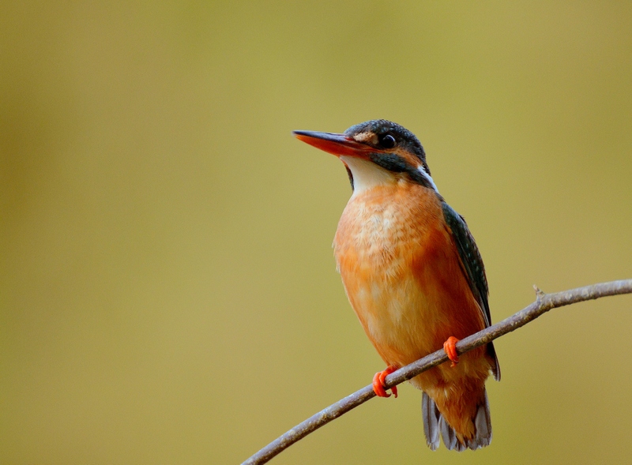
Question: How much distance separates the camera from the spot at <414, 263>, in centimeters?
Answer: It's about 31.4 centimeters away.

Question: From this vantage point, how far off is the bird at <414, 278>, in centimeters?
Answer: 31.4 centimeters or so.

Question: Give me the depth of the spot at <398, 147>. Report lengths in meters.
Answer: Looks like 0.337 meters.

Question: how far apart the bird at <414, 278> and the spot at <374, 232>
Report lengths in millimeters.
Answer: 21 millimeters or so.

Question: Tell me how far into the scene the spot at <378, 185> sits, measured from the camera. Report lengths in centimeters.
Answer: About 33.3 centimeters.

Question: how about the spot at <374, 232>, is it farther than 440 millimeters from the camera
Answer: no

